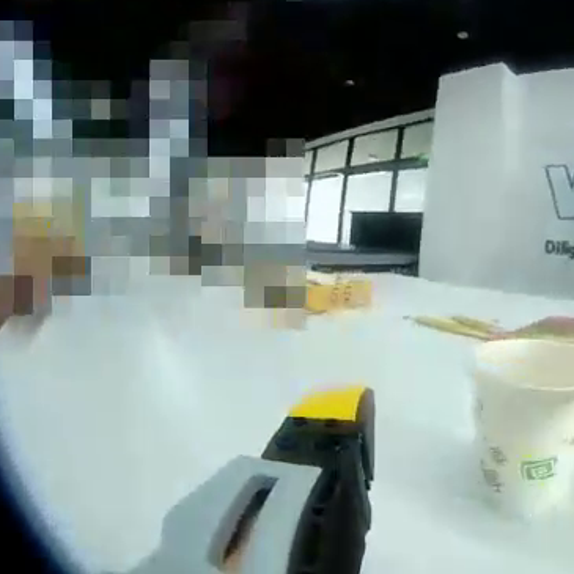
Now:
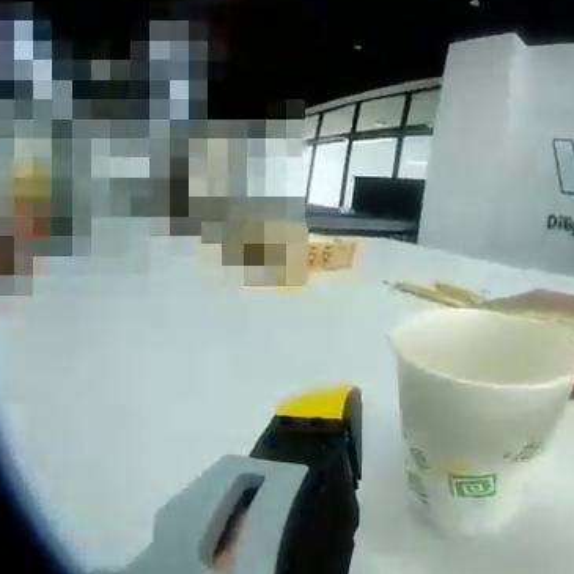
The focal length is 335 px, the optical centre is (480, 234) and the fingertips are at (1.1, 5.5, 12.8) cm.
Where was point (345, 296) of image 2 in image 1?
[367, 333]
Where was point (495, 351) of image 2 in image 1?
[550, 365]
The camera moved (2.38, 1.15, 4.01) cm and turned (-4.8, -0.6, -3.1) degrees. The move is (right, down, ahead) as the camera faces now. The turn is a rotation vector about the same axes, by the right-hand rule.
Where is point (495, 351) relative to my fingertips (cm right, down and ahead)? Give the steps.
Same point in image 1: (550, 365)
Lens distortion: too large to triangulate
Depth by eye ≈ 12.2 cm
Right of the camera = (x - centre x) × depth / focal length = (495 - 480) × 12.2 / 335 = 0.5 cm
Down from the camera = (y - centre y) × depth / focal length = (351 - 234) × 12.2 / 335 = 4.3 cm
Offset = (right, down, depth) - fingertips = (0.5, 4.3, 12.2) - (1.1, 5.5, 12.8) = (-0.6, -1.2, -0.6) cm
Is that point where the fingertips would close? maybe
